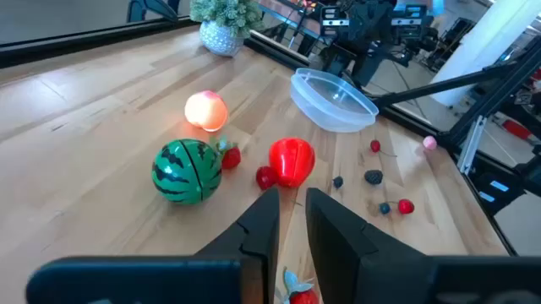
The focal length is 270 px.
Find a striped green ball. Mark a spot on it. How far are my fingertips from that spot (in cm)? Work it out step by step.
Where the fingertips would meet: pixel (298, 202), depth ≈ 11.0 cm
Striped green ball: pixel (187, 165), depth ≈ 22.7 cm
Ahead = object depth − fingertip depth = 22.7 − 11.0 = 11.7 cm
Right of the fingertips ≈ -8.1 cm
Down from the fingertips ≈ -1.0 cm
Total distance = √(ahead² + right² + down²) = √(11.7² + (-8.1)² + (-1.0)²) = 14.3 cm
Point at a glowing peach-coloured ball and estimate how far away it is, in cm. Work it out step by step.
Location: (205, 109)
Opposite edges: (187, 100), (225, 120)
Span in pixels = √((225 − 187)² + (120 − 100)²) = 43 px
Real span ≈ 5.3 cm
Distance = focal length × real span ÷ span in pixels = 270 × 5.3 ÷ 43 = 33.3 cm
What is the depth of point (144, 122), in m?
0.327
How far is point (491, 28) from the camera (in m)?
2.880
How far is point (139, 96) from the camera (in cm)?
36.2
